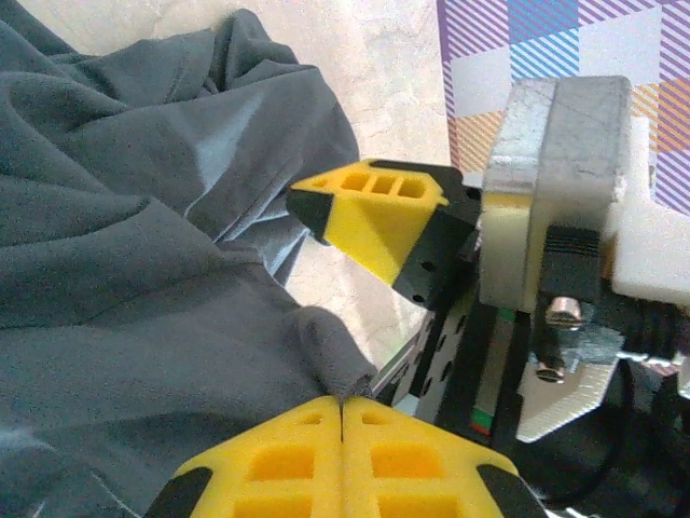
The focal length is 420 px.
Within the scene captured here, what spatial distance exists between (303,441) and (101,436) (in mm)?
85

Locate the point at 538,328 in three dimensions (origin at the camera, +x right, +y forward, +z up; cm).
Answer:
(4.3, 9.0, -1.5)

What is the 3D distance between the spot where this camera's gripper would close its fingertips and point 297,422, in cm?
1.8

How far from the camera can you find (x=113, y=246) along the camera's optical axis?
15.5cm

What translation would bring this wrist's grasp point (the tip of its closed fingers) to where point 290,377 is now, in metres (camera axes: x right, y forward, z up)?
(-0.015, 0.033, 0.000)

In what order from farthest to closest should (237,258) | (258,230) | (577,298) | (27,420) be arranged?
1. (258,230)
2. (237,258)
3. (27,420)
4. (577,298)

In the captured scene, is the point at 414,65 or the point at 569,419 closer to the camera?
the point at 569,419

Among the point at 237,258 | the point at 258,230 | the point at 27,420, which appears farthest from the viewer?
the point at 258,230

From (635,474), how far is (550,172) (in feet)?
0.343

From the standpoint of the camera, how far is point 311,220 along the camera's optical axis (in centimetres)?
18.2

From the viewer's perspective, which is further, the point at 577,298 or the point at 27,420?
the point at 27,420

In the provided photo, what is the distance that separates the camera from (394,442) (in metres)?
0.071

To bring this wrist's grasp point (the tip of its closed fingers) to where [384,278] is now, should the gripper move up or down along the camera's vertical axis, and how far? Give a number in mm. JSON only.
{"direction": "up", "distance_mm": 27}

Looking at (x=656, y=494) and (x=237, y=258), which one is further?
(x=237, y=258)

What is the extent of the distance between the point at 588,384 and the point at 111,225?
172 millimetres

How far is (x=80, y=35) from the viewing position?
203 millimetres

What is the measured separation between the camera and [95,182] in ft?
0.547

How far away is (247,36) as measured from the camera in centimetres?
26.7

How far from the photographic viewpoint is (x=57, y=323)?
0.151 meters

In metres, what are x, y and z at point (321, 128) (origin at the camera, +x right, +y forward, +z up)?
(-0.011, 0.283, 0.088)

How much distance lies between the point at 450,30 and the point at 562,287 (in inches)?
26.57

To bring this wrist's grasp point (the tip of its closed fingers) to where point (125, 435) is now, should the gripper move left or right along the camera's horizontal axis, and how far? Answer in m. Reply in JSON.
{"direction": "left", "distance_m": 0.063}

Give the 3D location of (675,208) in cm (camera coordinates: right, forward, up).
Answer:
(44.5, 55.3, 6.8)

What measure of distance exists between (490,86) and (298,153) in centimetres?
48.7

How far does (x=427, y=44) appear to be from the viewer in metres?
0.545

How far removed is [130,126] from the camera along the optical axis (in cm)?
18.7

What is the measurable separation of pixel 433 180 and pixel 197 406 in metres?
0.113
